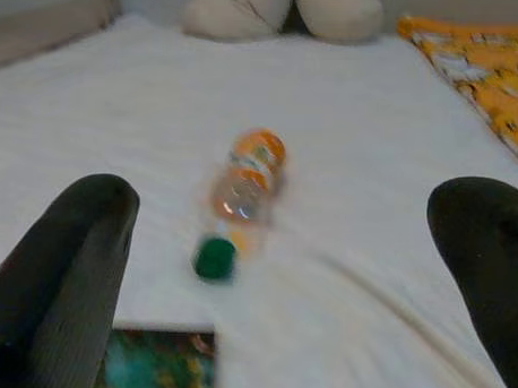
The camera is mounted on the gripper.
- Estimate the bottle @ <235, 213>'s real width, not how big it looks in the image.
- The bottle @ <235, 213> has a width of 5.6 cm.
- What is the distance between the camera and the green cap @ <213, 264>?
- The depth of the green cap @ <213, 264> is 33.7 cm.
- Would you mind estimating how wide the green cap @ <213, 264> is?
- The real width of the green cap @ <213, 264> is roughly 3.0 cm.
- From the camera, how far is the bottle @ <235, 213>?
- From the lens, the bottle @ <235, 213> is about 39.5 cm away.
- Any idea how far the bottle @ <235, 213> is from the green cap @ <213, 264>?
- As the crow flies, the bottle @ <235, 213> to the green cap @ <213, 264> is 6.7 cm.
